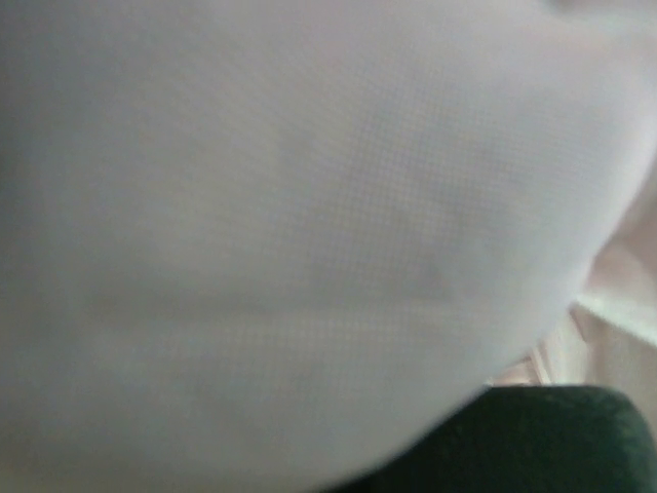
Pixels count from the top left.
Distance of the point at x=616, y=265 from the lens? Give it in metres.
Roughly 0.215 m.
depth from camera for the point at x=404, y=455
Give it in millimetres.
Roughly 31 mm.
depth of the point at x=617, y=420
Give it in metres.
Roughly 0.033 m.
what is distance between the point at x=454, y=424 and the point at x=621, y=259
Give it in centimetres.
Roughly 23.0 cm.
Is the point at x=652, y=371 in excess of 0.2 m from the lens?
Yes.
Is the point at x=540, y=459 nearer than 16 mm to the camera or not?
No.
